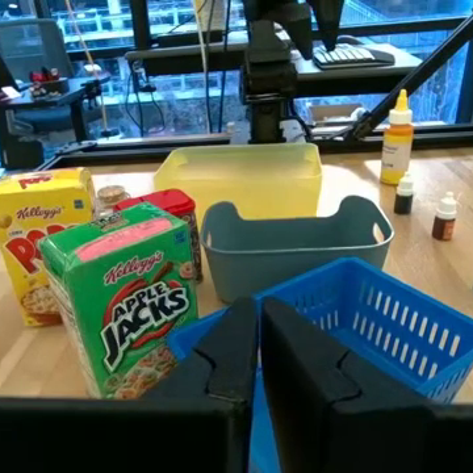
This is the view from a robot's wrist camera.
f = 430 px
How much do the fingers need to go left or right to get in line with the blue basket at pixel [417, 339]? Reply in plain English. Answer: Just about 12 centimetres to the right.
How much do the fingers need to go left or right to get in line with the green box at pixel [120, 267]? Reply in plain English. Answer: Just about 6 centimetres to the left.
How much do the fingers need to go left or right to get in line with the yellow box at pixel [41, 202]? Reply in plain English. Answer: Just about 14 centimetres to the left.
Would the jaws have to travel up or down in the wrist-cam image to be aimed directly at the blue basket? Reply in plain English. Answer: That's a move down.
Can you tell how far the blue basket is from the camera? Reply in plain English. Answer: 27 centimetres, roughly.
